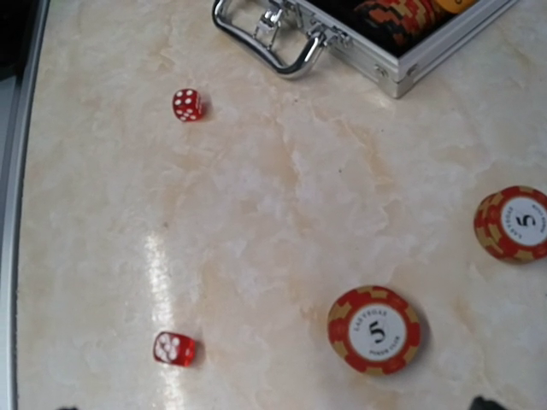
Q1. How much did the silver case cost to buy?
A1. Can't tell from the photo

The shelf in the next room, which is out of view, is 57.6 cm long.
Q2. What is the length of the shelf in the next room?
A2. The shelf in the next room is 57.6 cm long.

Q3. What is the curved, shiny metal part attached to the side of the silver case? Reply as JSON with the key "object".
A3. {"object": "handle"}

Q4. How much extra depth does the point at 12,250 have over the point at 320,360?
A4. 6.1 centimetres

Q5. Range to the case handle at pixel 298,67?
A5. 26.8 centimetres

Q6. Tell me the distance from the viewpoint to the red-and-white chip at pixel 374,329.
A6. 19.5 centimetres

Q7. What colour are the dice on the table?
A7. Red with white dots

